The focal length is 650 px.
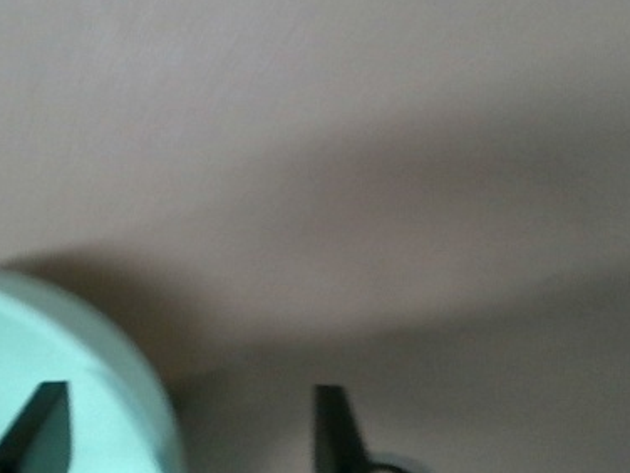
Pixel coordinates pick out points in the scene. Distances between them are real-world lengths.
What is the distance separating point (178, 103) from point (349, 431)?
4.46 inches

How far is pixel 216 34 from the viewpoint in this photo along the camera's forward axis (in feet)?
0.634

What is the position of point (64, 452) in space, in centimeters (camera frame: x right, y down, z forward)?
(-5.9, 5.1, 15.2)

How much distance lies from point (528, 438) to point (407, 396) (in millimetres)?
39

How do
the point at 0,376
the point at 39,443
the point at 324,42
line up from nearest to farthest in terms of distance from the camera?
1. the point at 39,443
2. the point at 324,42
3. the point at 0,376

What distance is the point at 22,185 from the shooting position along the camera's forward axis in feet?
0.679

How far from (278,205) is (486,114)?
0.068m

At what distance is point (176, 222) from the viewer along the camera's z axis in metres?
0.207

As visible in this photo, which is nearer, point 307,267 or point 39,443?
point 39,443

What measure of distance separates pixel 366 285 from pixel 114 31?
0.370 ft

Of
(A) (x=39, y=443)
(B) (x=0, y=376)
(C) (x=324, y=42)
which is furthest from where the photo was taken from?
(B) (x=0, y=376)

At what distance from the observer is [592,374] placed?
0.695ft

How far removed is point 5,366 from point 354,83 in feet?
0.491

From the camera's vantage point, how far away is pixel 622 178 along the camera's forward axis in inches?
7.79

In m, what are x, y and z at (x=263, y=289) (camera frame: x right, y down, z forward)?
(-0.017, 0.017, 0.211)

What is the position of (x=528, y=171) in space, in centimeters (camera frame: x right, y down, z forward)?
(6.2, -1.9, 19.9)

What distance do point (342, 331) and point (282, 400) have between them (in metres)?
0.031

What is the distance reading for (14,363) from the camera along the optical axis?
214mm

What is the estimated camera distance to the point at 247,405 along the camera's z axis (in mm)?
221

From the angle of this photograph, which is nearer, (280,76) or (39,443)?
(39,443)

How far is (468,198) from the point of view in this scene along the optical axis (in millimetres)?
201

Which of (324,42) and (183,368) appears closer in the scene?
(324,42)

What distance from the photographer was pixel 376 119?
0.197 meters
